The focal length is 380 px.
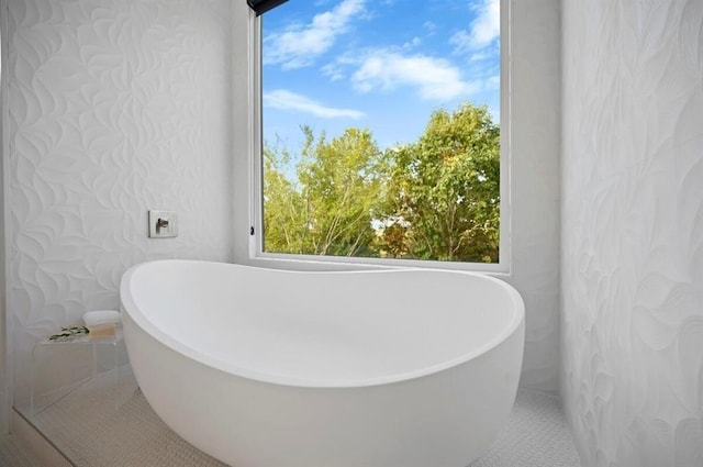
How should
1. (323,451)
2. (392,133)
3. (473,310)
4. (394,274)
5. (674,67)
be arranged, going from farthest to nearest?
1. (392,133)
2. (394,274)
3. (473,310)
4. (323,451)
5. (674,67)

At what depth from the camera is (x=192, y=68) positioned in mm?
2158

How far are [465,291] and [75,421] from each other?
1.47 meters

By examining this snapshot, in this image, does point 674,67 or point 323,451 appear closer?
point 674,67

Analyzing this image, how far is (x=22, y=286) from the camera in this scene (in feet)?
4.92

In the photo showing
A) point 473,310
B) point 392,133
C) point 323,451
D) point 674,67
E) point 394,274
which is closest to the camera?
point 674,67

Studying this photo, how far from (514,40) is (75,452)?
84.9 inches

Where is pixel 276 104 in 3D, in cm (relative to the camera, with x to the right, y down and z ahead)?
(-49, -83, 244)

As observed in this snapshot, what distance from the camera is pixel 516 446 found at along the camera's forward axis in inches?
45.3

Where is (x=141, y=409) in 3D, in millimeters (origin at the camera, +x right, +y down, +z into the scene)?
(-791, 661, 1418)

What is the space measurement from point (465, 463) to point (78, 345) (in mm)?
1467

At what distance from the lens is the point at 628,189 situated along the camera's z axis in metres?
0.69

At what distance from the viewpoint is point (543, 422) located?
4.28ft

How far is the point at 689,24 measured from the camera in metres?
0.48

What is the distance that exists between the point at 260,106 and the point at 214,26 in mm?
518

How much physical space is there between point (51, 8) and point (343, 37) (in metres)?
1.39

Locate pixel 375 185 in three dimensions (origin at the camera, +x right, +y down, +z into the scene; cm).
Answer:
(13, -27, 212)

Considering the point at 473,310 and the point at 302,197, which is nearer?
the point at 473,310

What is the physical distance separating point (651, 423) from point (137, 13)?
2.44 metres

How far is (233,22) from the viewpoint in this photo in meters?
2.41

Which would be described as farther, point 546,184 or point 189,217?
point 189,217

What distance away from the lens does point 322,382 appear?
65 cm

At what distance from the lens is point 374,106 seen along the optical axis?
2.14 m
